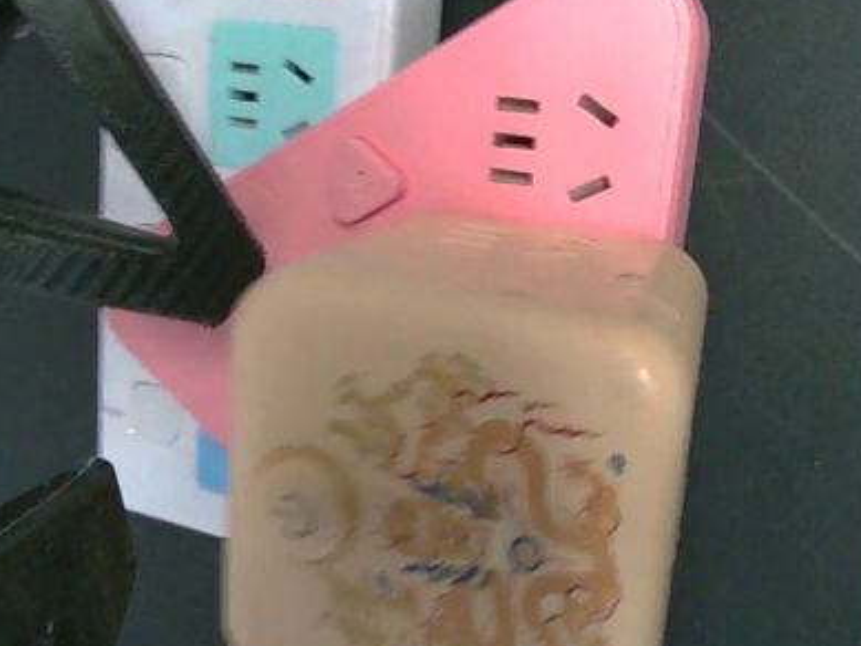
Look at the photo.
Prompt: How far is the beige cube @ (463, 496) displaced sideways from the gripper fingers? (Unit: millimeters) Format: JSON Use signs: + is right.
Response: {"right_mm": -5}

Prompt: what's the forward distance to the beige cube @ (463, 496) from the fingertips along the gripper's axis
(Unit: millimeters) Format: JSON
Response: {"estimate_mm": 6}

